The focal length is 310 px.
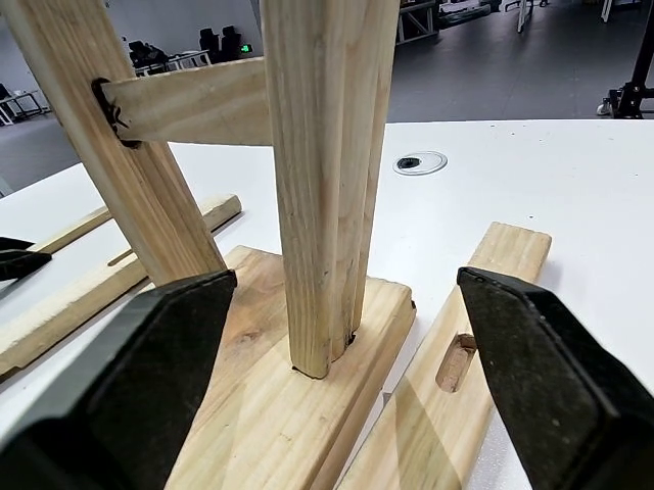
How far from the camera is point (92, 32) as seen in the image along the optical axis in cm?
12.5

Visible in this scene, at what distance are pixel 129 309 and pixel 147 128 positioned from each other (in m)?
0.097

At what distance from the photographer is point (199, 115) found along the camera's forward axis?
11.2 centimetres

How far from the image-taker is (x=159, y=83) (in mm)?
114

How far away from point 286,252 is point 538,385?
78 mm

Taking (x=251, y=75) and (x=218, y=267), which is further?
(x=218, y=267)

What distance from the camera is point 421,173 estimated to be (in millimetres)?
308

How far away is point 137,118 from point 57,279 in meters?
0.276

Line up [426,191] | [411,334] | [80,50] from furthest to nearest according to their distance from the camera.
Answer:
[426,191]
[411,334]
[80,50]

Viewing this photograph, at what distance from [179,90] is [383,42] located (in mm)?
76

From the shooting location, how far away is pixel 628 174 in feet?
0.779

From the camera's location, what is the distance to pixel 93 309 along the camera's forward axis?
0.246 meters

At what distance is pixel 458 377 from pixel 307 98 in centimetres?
12.4

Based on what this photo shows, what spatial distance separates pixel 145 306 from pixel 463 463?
0.370 feet

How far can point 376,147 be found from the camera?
9.8 cm

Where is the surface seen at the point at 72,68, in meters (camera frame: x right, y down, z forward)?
(-0.105, -0.077, 0.123)

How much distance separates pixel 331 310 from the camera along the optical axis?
0.388 feet

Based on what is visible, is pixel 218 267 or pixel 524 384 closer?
pixel 524 384

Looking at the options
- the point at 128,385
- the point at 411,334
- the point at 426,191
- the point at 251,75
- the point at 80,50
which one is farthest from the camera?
the point at 426,191

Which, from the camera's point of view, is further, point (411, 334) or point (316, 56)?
point (411, 334)

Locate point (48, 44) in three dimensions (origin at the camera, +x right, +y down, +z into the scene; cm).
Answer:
(-11.0, -8.3, 11.6)

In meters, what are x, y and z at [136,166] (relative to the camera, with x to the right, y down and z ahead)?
(-0.094, -0.044, 0.148)

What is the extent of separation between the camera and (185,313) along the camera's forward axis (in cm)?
7.2
